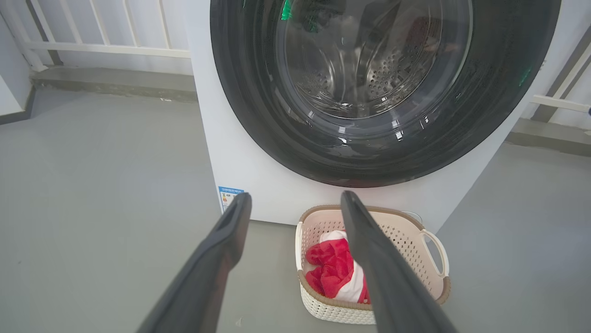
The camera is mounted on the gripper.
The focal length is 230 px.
In camera coordinates, the spot at pixel (100, 61) has a depth of 50.1in.
Relative to the camera, the spot at pixel (177, 213) sits at a depth of 25.4in.
From the lens, the spot at pixel (137, 19) is about 42.6in away.
From the viewpoint of this photo, the spot at pixel (220, 201) is 23.6in away.
The camera sees the spot at pixel (491, 117) at a depth of 13.6in.
Of the two, the spot at pixel (177, 27) and the spot at pixel (152, 138), the farther is the spot at pixel (177, 27).
